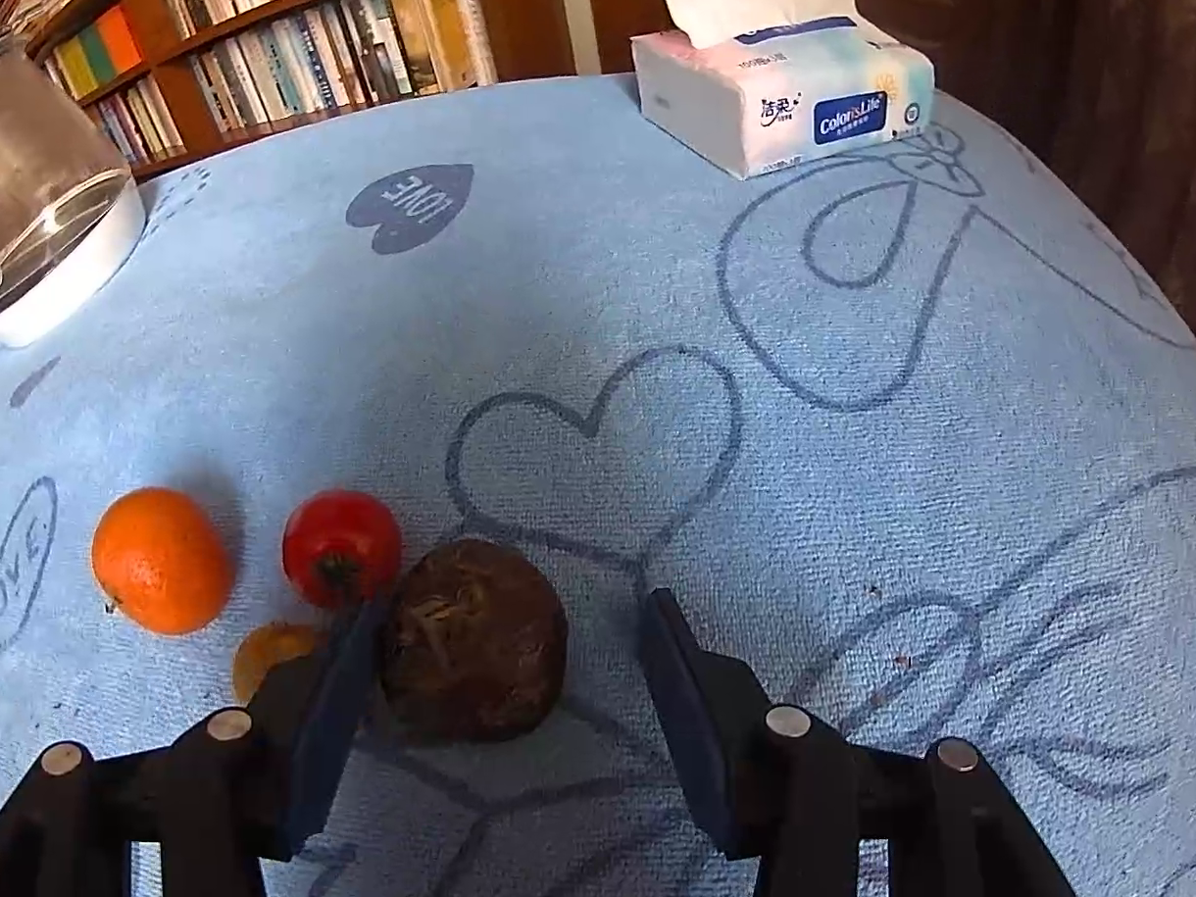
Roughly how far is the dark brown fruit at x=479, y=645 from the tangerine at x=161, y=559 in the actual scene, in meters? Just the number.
0.078
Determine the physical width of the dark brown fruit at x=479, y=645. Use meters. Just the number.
0.036
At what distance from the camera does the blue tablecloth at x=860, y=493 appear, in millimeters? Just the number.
127
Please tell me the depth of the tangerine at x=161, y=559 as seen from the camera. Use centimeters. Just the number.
12.3
